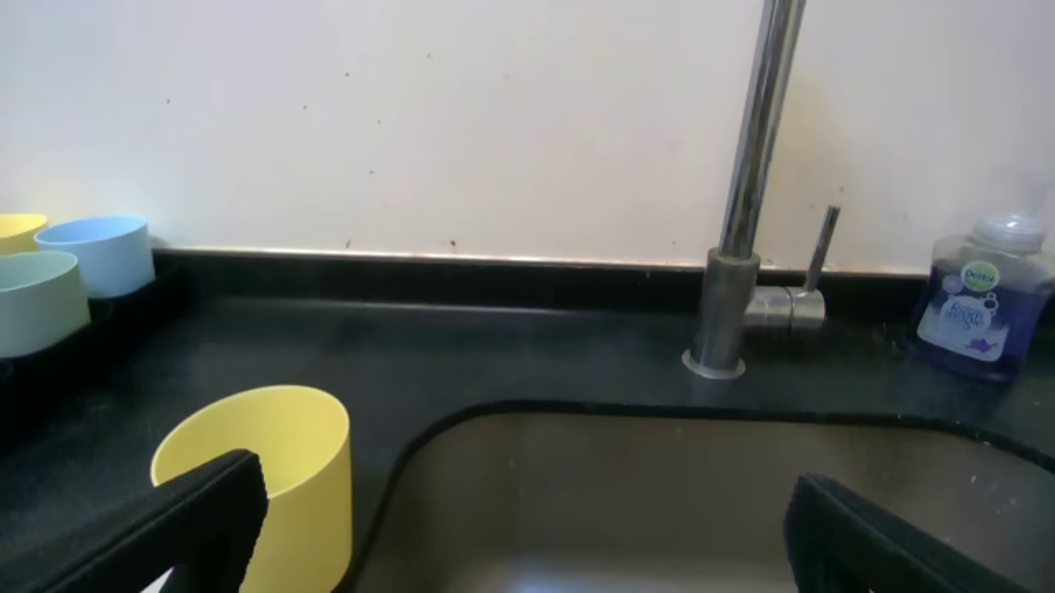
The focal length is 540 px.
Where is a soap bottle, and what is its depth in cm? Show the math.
Location: (991, 285)
Endpoints: (959, 371), (1011, 215)
Span in the image = √((1011 − 959)² + (371 − 215)²) = 164 px
Physical span ≈ 12.3 cm
Depth = focal length × physical span / span in the image = 540 × 12.3 / 164 = 40.5 cm
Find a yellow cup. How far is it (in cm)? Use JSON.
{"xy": [284, 420], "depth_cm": 26.5}
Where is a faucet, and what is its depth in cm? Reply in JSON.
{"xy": [742, 305], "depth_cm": 39.0}
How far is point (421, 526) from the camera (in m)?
0.359
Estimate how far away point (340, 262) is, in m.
0.503
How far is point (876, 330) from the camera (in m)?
0.484
